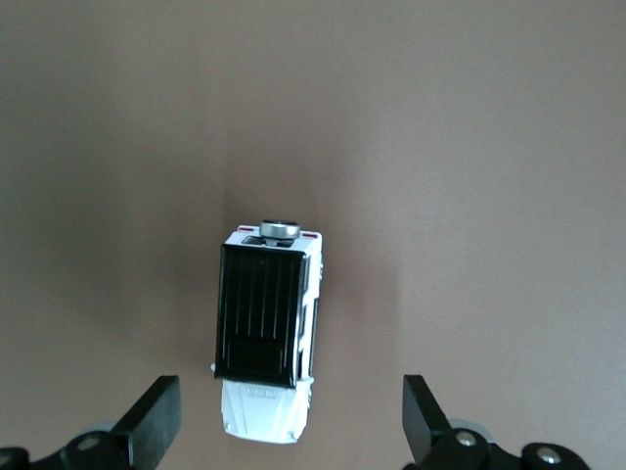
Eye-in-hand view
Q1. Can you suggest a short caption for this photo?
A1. Toy car seen from above by a gripper

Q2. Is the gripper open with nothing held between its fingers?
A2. Yes, the fingers are apart and nothing is held between them.

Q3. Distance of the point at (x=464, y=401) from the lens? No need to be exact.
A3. around 9 in

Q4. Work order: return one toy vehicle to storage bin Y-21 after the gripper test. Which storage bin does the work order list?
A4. Bin Y-21

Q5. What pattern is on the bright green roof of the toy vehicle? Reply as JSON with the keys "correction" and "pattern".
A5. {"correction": "The roof is black, not bright green.", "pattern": "lengthwise ridges"}

